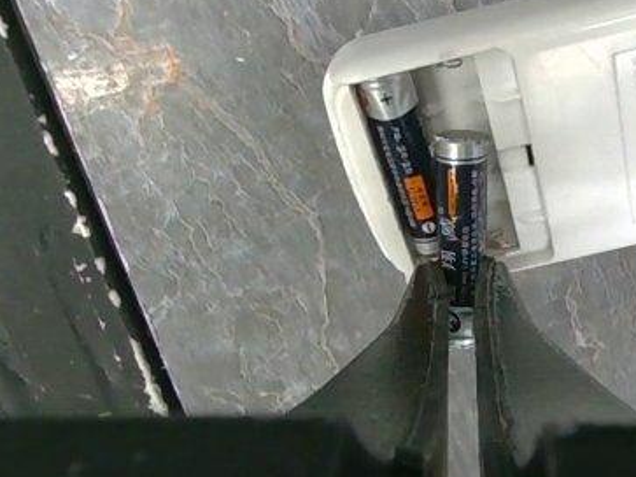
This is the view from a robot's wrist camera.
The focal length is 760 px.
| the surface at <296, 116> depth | 0.289m |
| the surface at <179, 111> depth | 0.285m |
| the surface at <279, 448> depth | 0.035m |
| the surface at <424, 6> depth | 0.274m |
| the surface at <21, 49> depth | 0.271m |
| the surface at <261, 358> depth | 0.336m |
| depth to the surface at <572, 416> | 0.075m |
